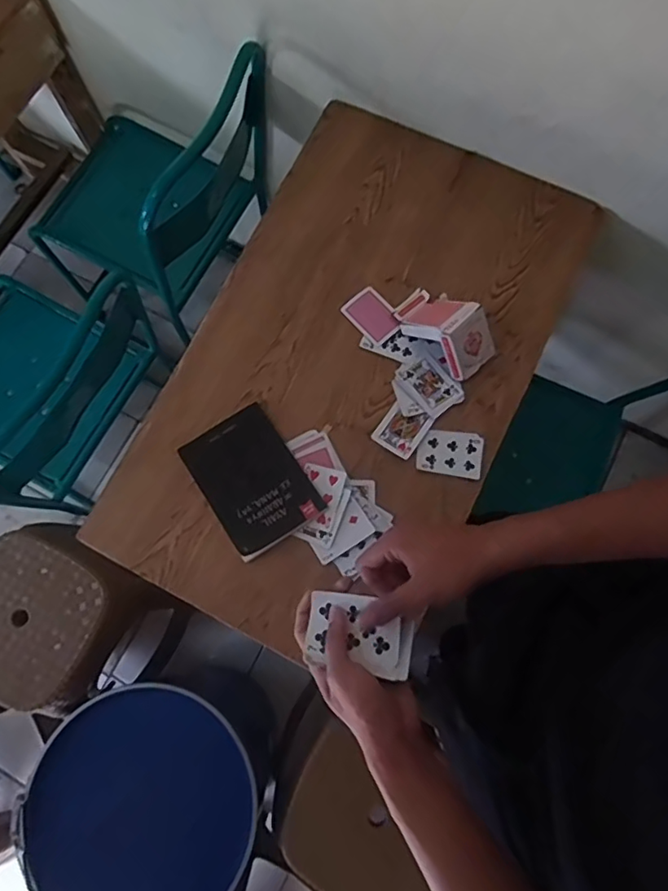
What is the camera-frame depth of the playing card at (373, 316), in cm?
83.4
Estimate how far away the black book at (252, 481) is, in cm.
76.8
